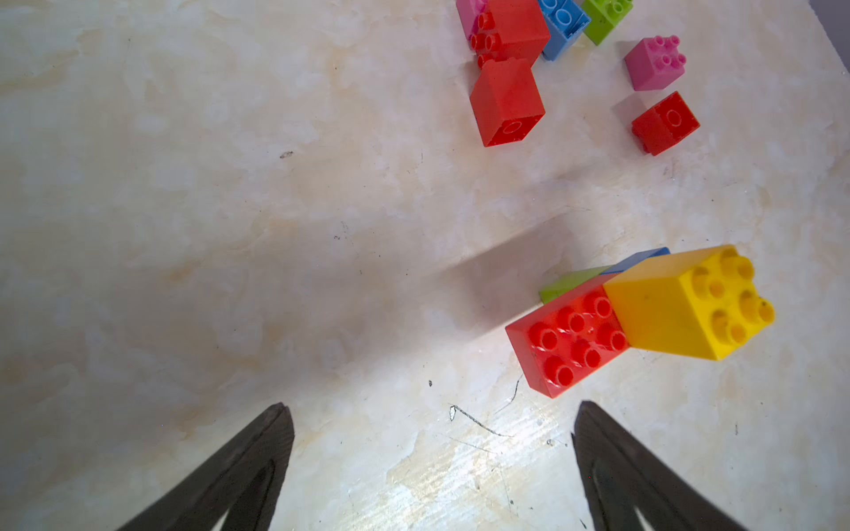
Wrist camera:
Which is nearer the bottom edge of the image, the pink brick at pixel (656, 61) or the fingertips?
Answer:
The fingertips are nearer the bottom of the image than the pink brick at pixel (656, 61).
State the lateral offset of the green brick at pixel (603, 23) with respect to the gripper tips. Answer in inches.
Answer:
It's 5.6 inches right.
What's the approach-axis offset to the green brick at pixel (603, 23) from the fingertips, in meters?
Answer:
It's 0.232 meters.
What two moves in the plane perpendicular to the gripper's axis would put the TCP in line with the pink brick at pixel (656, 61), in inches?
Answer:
The gripper should go 7.2 inches right and 4.3 inches up.
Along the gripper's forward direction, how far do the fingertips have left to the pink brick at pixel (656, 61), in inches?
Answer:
Around 8.4 inches forward.
